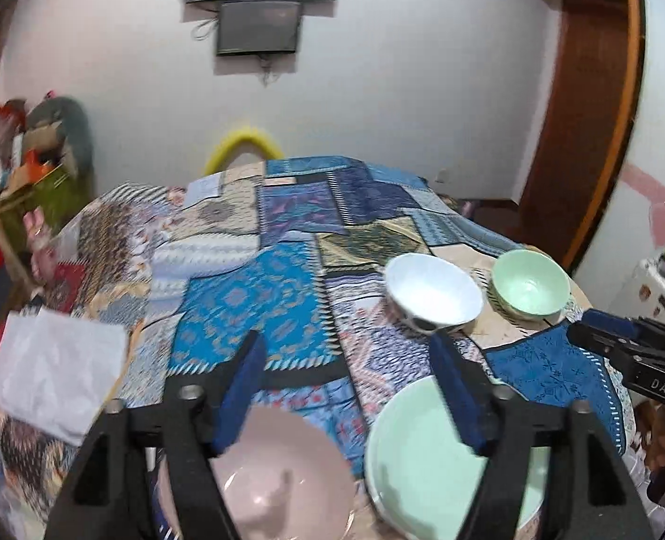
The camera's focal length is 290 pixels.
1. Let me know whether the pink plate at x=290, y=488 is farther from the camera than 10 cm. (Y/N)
Y
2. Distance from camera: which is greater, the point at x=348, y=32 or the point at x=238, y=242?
That's the point at x=348, y=32.
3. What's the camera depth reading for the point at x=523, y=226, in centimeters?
197.1 cm, roughly.
